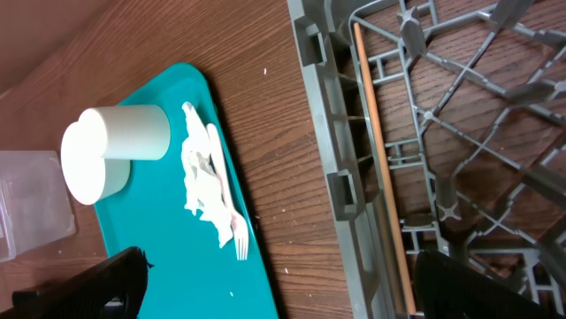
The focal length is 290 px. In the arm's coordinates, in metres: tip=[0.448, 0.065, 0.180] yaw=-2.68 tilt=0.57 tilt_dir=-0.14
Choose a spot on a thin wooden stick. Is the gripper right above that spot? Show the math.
Thin wooden stick: at (383, 167)
Where the gripper would land: (355, 196)
Offset right in the picture ≈ 0.008 m
Offset up in the picture ≈ 0.011 m
Picture right, in the arm's axes = (cos(yaw), sin(yaw)) = (cos(-2.68), sin(-2.68)) = (-0.895, -0.445)
Picture up, in the arm's axes = (-sin(yaw), cos(yaw)) = (0.445, -0.895)
Move = offset right × picture right + offset up × picture up = 0.008 × (-0.895, -0.445) + 0.011 × (0.445, -0.895) = (-0.002, -0.013) m
Goal = tip + move = (0.448, 0.065) + (-0.002, -0.013) = (0.446, 0.052) m
Distance to move = √((-0.002)² + (-0.013)²) = 0.013 m
Lined up (within 0.02 m)? 0.013 < 0.02, so yes
